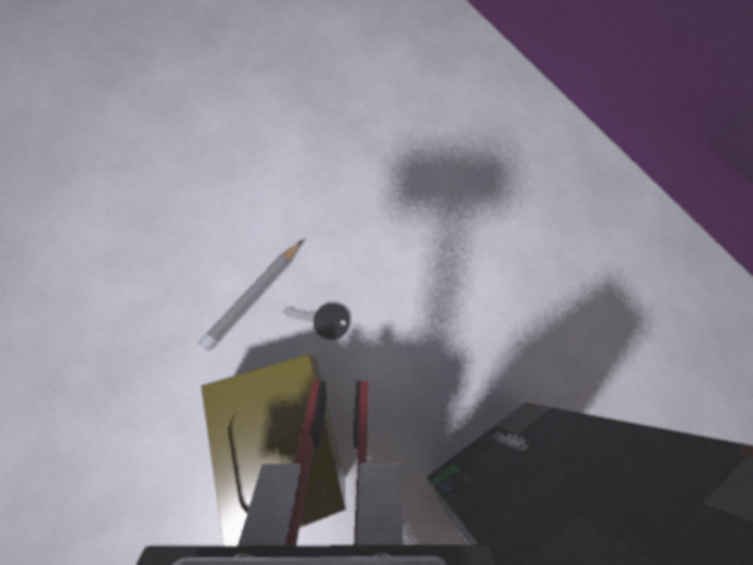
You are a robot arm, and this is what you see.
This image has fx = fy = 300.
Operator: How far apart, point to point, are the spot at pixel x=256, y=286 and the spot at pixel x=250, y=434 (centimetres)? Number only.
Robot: 8.9
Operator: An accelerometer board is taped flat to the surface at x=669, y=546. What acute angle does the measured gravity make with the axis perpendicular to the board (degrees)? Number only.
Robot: 90
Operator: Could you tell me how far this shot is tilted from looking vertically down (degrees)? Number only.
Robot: 17
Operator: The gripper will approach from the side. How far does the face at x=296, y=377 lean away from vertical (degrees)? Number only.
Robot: 90
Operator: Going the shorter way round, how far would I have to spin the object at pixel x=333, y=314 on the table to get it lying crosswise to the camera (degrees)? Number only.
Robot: 9
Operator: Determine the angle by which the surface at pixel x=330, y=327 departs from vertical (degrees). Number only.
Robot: 90
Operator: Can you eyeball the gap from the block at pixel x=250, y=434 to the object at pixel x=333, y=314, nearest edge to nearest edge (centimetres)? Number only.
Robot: 1.3
